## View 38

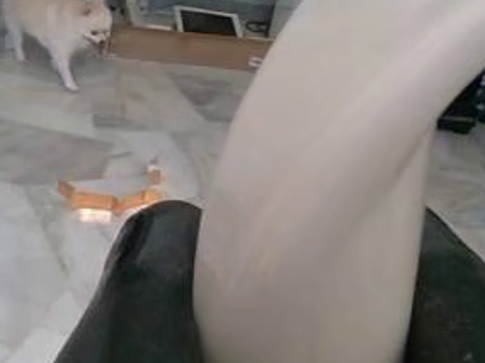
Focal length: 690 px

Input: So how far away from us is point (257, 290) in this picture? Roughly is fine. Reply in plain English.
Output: The camera is 60 mm from point (257, 290).
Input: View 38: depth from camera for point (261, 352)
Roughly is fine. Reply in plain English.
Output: Looks like 62 mm.
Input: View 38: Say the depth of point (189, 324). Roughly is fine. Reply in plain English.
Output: It's about 64 mm away.
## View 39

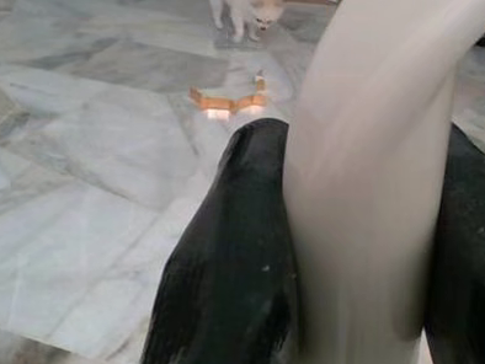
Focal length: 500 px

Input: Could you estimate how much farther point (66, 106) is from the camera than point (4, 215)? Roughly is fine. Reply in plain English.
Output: Point (66, 106) is 310 mm farther back.
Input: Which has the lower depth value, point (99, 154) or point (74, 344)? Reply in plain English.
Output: Point (74, 344) is the nearer one.
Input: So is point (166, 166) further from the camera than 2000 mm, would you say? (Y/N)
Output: N
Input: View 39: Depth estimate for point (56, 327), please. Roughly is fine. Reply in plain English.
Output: The depth is 855 mm.
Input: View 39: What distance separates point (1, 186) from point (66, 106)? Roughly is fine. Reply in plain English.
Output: Just about 326 mm.
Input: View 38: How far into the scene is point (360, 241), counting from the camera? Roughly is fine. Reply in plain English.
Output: It's roughly 59 mm from the lens.
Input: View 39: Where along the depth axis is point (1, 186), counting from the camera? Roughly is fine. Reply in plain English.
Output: 1084 mm.
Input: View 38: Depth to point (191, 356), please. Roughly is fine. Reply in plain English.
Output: The depth is 60 mm.
